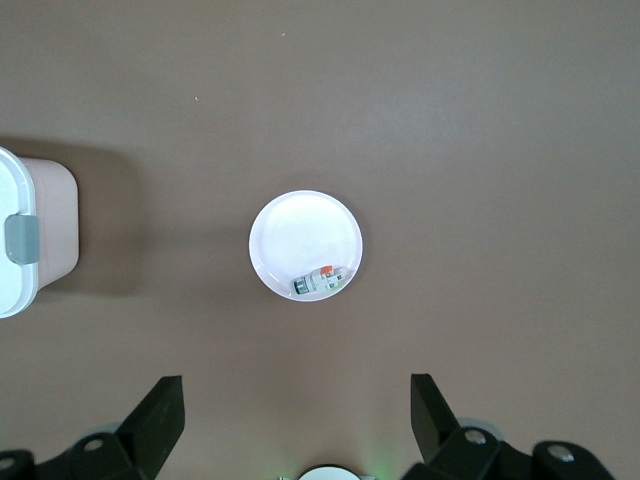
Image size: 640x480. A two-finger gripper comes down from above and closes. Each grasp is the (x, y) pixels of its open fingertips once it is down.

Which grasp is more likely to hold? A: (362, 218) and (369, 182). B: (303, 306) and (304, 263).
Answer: B

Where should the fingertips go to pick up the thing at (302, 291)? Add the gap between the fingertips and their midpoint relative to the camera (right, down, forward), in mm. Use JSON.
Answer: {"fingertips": [[304, 304], [305, 264]], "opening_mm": 72, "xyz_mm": [-29, 72, 654]}

